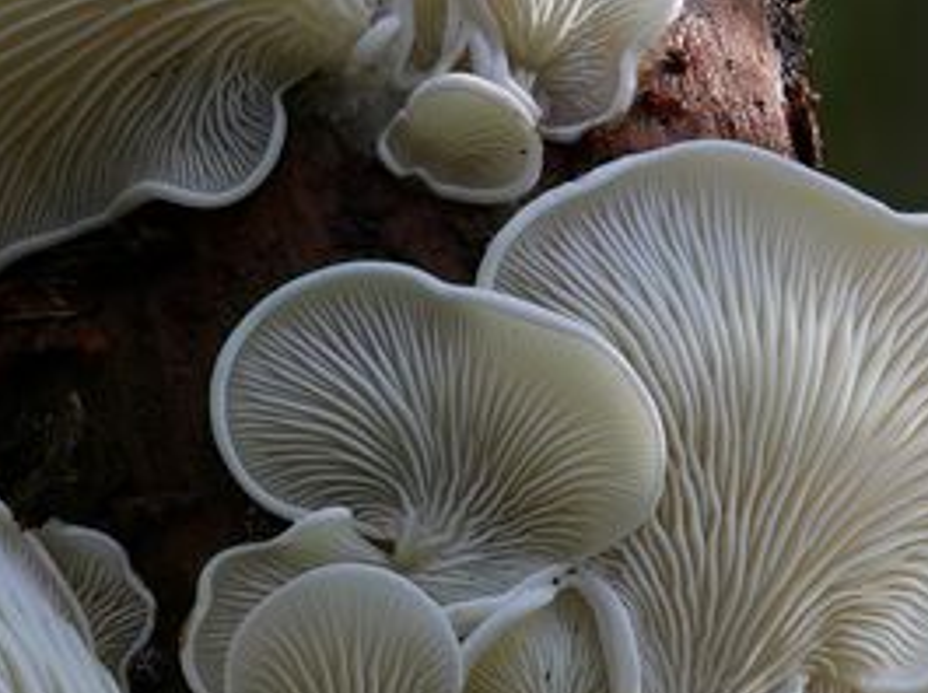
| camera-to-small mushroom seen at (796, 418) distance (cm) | 25.6 |
